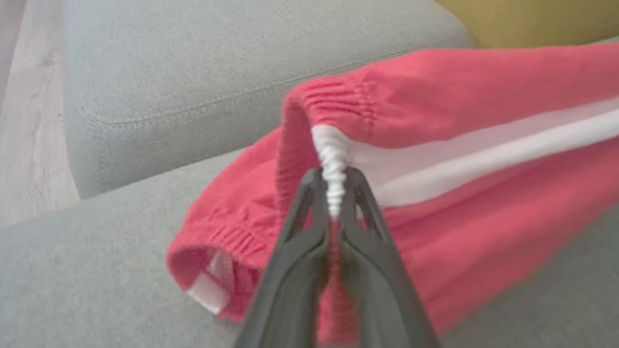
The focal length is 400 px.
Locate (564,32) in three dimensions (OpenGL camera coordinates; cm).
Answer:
(36.9, 20.4, -53.4)

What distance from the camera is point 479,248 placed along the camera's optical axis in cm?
12.8

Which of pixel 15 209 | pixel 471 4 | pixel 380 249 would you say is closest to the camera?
pixel 380 249

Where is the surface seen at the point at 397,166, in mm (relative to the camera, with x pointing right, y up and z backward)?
(27, 2, -120)

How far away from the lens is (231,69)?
0.449 m

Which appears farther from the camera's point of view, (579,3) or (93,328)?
(579,3)

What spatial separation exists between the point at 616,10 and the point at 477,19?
0.677 feet

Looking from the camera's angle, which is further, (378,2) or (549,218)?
(378,2)

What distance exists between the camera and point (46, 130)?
3.119 ft

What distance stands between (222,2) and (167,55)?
0.138 m

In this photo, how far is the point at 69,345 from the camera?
205 millimetres

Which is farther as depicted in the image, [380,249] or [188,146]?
[188,146]

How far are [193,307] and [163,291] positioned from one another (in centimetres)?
2.2

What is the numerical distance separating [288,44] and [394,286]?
447mm

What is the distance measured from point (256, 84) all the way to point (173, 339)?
1.005ft

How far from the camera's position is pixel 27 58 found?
1.218 meters

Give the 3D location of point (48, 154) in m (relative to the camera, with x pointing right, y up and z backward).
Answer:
(-0.570, 0.043, -0.886)

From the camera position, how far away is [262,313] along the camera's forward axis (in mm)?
65

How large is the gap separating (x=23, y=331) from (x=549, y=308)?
0.886 ft

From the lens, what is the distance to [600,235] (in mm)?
222

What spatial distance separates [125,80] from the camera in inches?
17.28

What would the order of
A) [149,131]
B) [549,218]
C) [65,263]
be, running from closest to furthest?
1. [549,218]
2. [65,263]
3. [149,131]

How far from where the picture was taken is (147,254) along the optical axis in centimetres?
24.5
